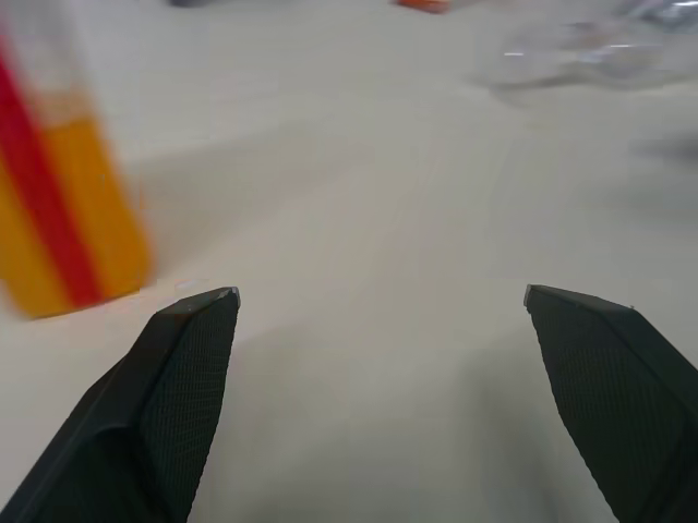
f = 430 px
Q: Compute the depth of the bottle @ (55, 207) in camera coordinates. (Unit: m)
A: roughly 0.125 m
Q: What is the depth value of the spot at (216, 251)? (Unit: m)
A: roughly 0.169 m
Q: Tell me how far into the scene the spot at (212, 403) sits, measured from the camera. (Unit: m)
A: roughly 0.083 m
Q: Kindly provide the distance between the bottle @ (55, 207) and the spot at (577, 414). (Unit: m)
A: roughly 0.144 m
